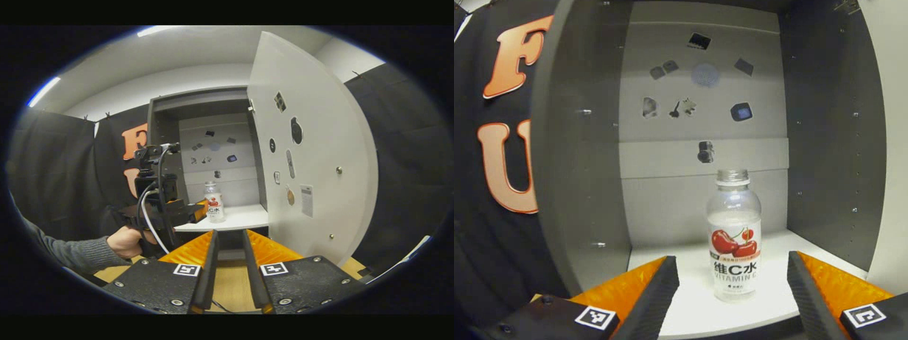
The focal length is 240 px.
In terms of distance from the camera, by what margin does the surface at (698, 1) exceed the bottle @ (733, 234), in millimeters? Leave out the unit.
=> 175
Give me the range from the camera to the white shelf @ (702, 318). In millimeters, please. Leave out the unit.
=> 240
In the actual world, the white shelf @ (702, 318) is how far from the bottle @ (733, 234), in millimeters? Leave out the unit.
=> 137
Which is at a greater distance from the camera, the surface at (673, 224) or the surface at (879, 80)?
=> surface at (673, 224)
